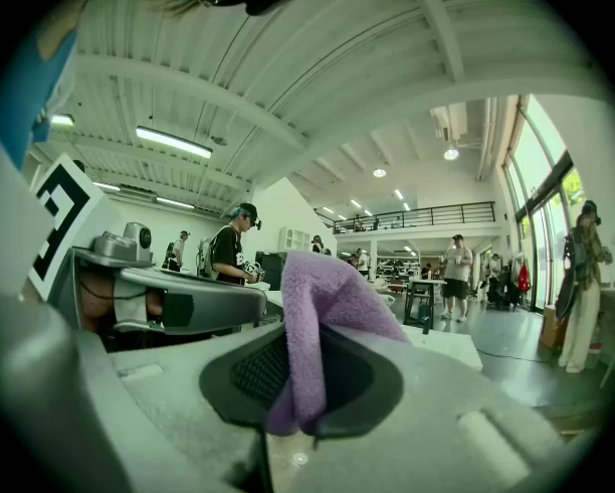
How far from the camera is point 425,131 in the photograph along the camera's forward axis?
2786 mm

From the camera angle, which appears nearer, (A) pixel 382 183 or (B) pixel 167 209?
(B) pixel 167 209

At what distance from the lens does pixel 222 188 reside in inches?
141.12

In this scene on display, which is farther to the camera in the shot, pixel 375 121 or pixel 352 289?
pixel 375 121

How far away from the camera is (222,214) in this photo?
4698 millimetres

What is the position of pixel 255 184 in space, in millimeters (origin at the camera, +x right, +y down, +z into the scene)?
(-1131, -1356, 3092)

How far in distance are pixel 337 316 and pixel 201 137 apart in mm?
3014

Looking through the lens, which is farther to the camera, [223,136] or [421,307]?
[421,307]

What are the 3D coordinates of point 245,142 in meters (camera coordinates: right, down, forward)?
(-0.967, -1.636, 2.014)

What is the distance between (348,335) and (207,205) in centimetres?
544.8

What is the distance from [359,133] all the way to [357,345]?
2.012 meters

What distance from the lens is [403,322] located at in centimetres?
217.4

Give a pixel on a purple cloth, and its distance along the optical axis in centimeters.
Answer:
(320, 312), 9.4 centimeters

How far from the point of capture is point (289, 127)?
5.563 ft

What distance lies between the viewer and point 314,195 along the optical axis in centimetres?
547.7

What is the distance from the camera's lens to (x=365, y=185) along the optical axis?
16.891 feet

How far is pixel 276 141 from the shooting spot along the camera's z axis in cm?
199.0

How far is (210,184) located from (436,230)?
7.249 metres
